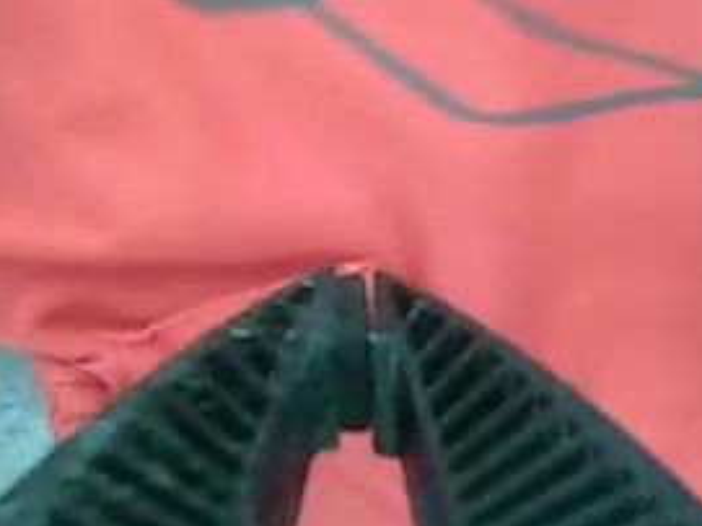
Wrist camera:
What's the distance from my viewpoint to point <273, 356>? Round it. 5 inches
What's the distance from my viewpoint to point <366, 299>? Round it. 5 inches
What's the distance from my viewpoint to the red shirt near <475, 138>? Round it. 8 inches
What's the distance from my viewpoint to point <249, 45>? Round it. 8 inches
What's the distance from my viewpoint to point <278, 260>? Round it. 8 inches
